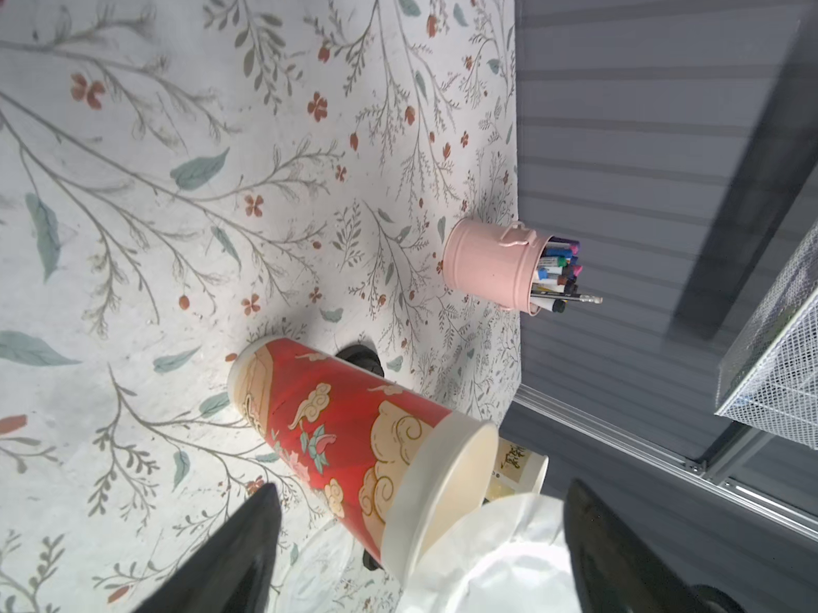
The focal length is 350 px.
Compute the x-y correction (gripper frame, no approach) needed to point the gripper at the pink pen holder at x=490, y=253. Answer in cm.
Right: 8.4 cm, down: 5.0 cm
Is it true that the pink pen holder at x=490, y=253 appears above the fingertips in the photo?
Yes
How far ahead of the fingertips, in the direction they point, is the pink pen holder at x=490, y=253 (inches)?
12.7 in
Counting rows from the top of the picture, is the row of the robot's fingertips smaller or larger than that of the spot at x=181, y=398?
Larger
